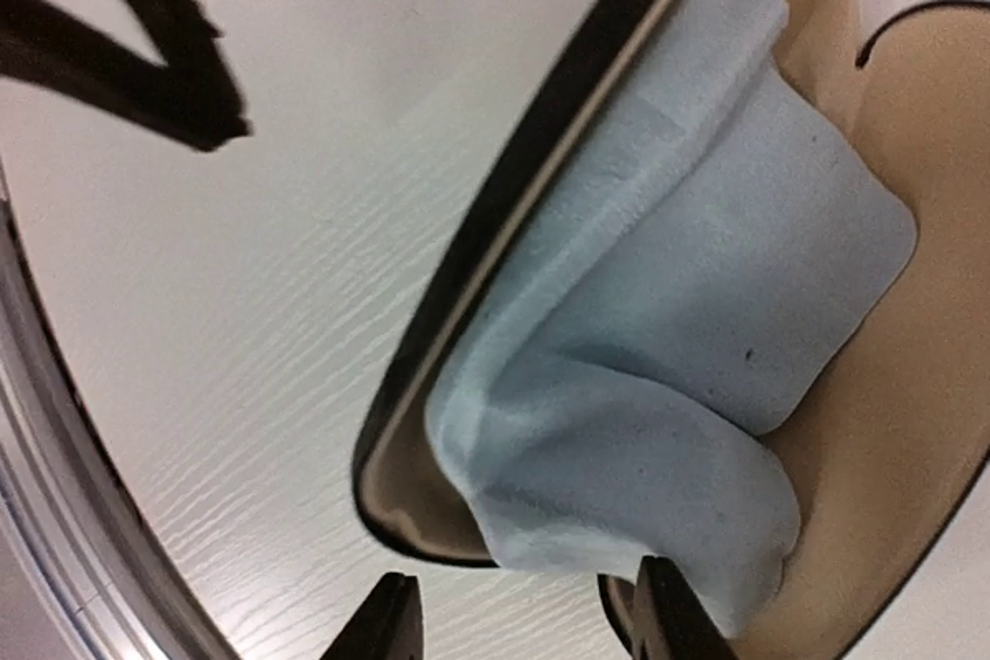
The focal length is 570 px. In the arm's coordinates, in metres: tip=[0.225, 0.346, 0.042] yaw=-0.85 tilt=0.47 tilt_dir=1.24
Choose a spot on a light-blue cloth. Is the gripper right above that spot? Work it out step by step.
Light-blue cloth: pixel (713, 243)
Going straight down, the gripper lands at: (523, 577)
Offset right in the picture ≈ 0.036 m
Offset up in the picture ≈ 0.063 m
Picture right, in the arm's axes = (cos(yaw), sin(yaw)) = (cos(-0.85), sin(-0.85)) = (0.660, -0.751)
Picture up, in the arm's axes = (-sin(yaw), cos(yaw)) = (0.751, 0.660)
Move = offset right · picture right + offset up · picture up = 0.036 · (0.660, -0.751) + 0.063 · (0.751, 0.660) = (0.071, 0.015) m
Goal = tip + move = (0.225, 0.346) + (0.071, 0.015) = (0.296, 0.361) m
Length of the move = √(0.071² + 0.015²) = 0.073 m
Lined up (within 0.02 m)? 0.073 ≥ 0.02, so no
